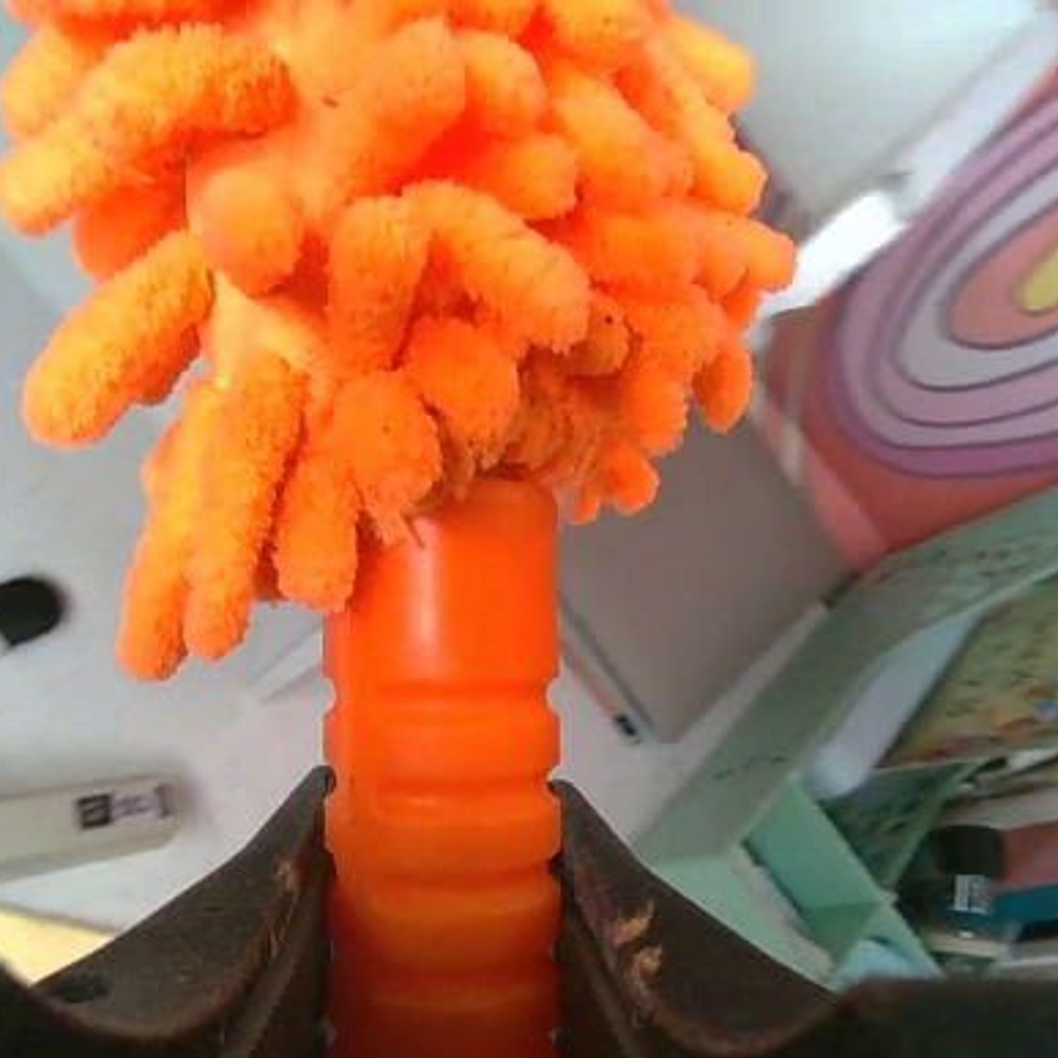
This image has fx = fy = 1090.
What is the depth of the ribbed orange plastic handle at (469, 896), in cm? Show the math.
Physical size ≈ 2.2 cm
Opposite edges: (334, 896), (559, 896)
Size in pixels = 559 − 334 = 225 px
Distance from the camera = focal length × physical size / size in pixels = 1090 × 2.2 / 225 = 10.7 cm
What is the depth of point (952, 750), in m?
0.54
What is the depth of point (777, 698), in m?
0.63
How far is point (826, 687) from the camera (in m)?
0.60
